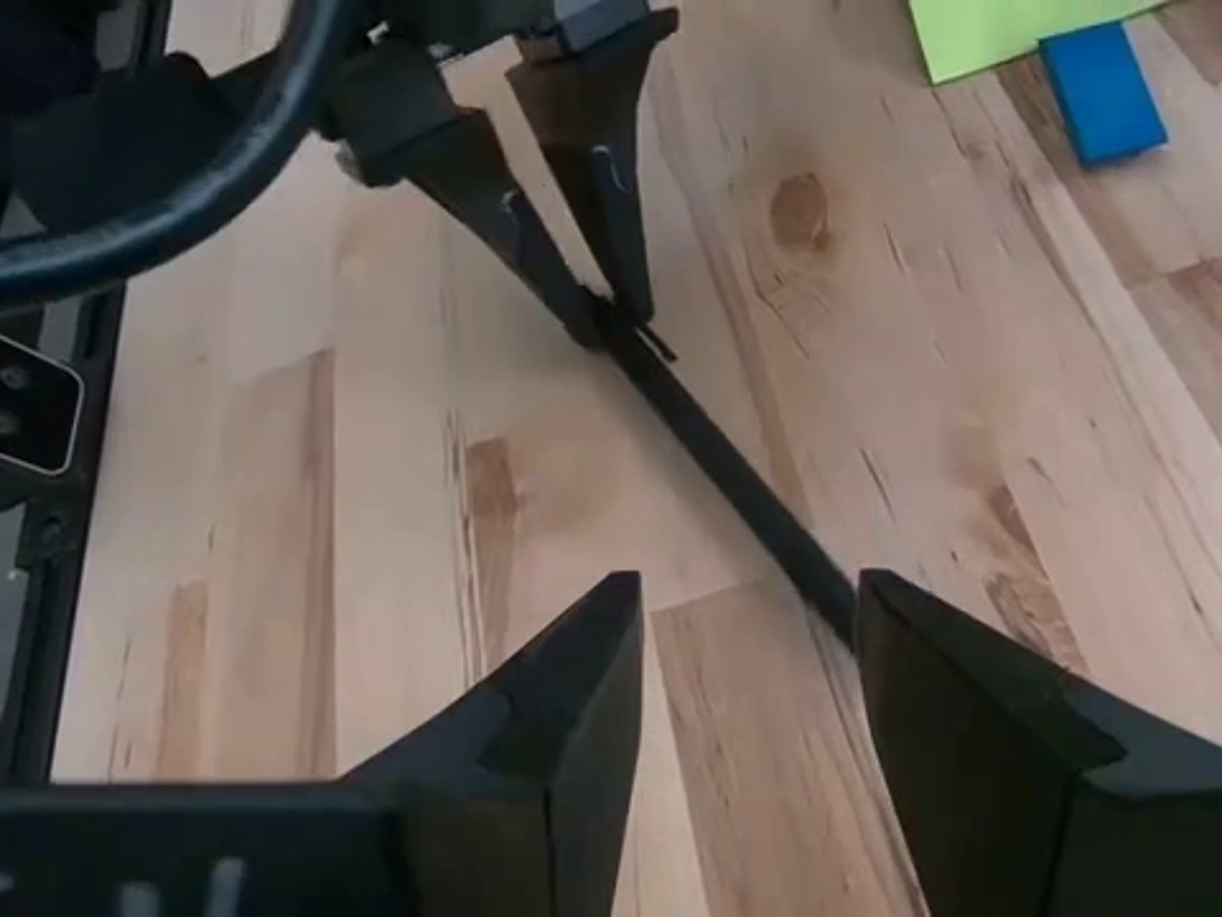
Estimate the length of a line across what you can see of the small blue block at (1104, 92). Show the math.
Physical size ≈ 2.1 cm
Opposite edges: (1062, 107), (1142, 79)
Size in the image = √((1142 − 1062)² + (107 − 79)²) = 85 px
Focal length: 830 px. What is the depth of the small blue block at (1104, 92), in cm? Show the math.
Depth = focal length × physical size / size in the image = 830 × 2.1 / 85 = 20.5 cm
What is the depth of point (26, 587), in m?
0.270
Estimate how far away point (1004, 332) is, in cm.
20.2
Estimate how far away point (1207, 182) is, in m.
0.203
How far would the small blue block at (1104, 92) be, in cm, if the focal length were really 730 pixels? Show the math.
Depth = focal length × physical size / size in the image = 730 × 2.1 / 85 = 18.0 cm
